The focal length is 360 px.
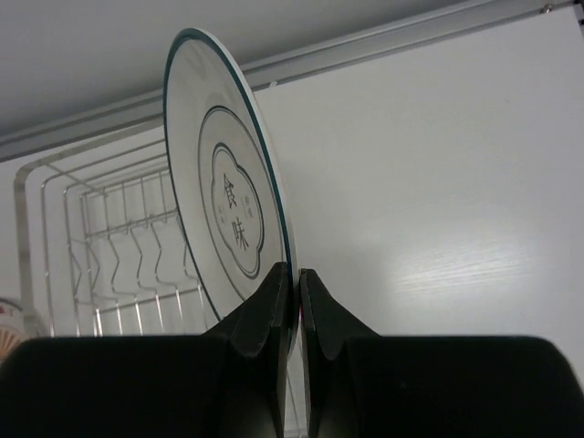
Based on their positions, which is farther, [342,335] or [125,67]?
[125,67]

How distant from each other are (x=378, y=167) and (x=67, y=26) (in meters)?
0.407

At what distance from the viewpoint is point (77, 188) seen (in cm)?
54.5

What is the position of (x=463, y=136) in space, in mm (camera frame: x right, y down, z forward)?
(203, -107, 439)

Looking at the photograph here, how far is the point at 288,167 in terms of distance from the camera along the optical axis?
0.481m

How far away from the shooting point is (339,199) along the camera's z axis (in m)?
0.460

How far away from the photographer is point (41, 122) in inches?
22.94

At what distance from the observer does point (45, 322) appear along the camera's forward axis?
20.58 inches

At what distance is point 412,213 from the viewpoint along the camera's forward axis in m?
0.438

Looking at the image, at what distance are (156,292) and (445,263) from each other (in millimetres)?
378

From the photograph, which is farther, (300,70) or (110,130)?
(110,130)

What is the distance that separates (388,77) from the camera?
0.471 meters

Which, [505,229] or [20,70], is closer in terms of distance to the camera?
[505,229]

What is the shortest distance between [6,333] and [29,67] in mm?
383

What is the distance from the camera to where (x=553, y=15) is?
0.439 metres

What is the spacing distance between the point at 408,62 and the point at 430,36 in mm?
48

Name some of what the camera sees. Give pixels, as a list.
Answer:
- plate (224, 220)

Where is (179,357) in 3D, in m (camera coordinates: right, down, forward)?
(-0.011, 0.012, 0.033)
